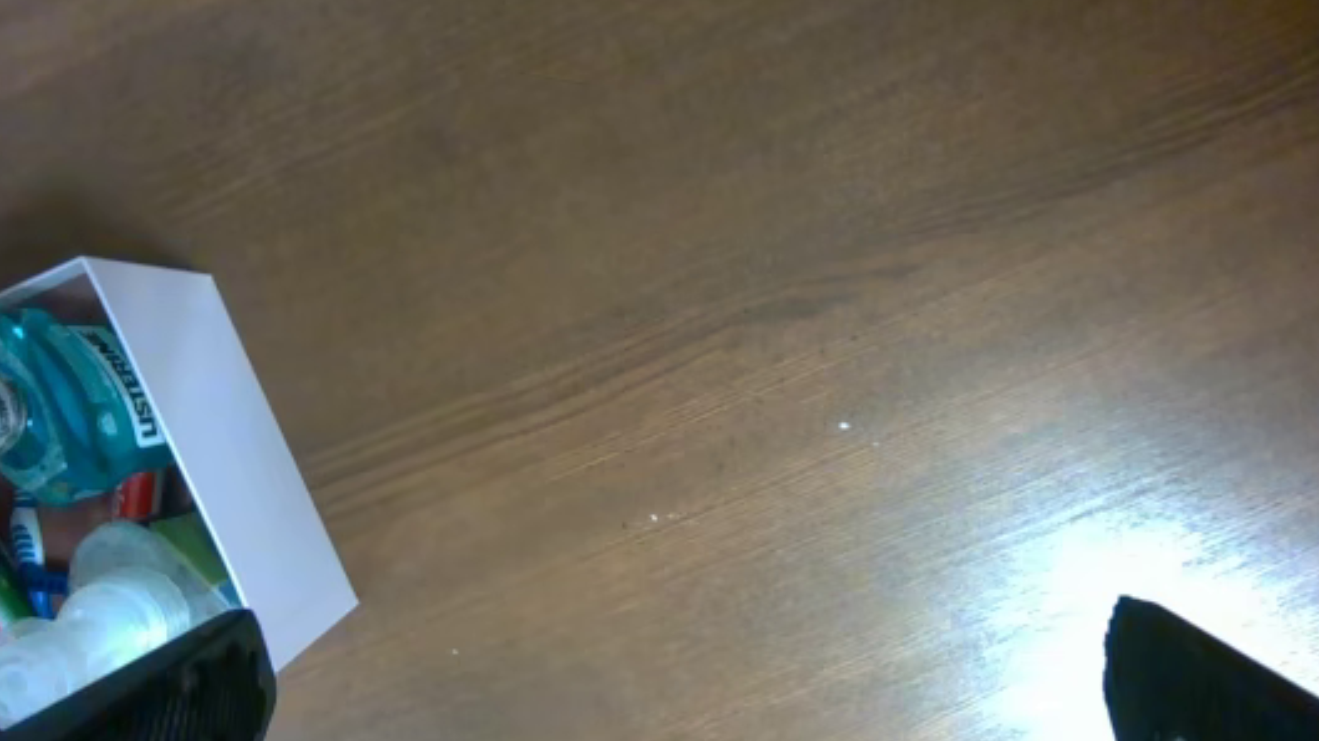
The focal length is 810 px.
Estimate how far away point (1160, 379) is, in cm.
41.4
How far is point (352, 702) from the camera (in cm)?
42.7
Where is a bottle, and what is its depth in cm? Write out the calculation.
Location: (31, 404)
Edge pixels: (19, 312), (19, 486)
Size in the image = 486 − 312 = 174 px
Actual size ≈ 6.5 cm
Depth = focal length × actual size ÷ size in the image = 810 × 6.5 ÷ 174 = 30.3 cm
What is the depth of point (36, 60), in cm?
42.2
